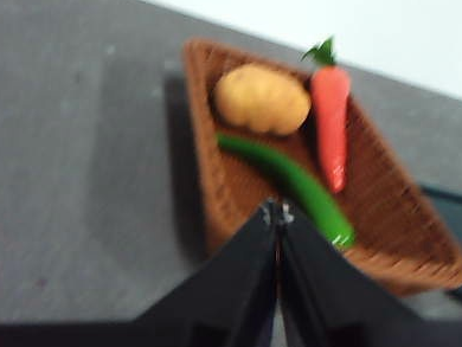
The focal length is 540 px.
Right or left: which way to slide the gripper toward the brown wicker basket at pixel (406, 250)?
1: left
2: right
2: right
Does the potato lie left or right of the jaws?
1: right
2: left
2: left
Is the carrot right of the gripper or left of it?
1: right
2: left
1: right
Need the left-right offset of the pepper at pixel (301, 186) wrt the fingertips.
right by 2 cm
Quick check: fingertips to the pepper at pixel (301, 186), along the approach axis, how far?
1: 38 cm
2: 18 cm
3: 26 cm
4: 56 cm
3: 26 cm
how far forward along the approach axis is the carrot relative to the finger tips
1: 40 cm
2: 23 cm
1: 40 cm
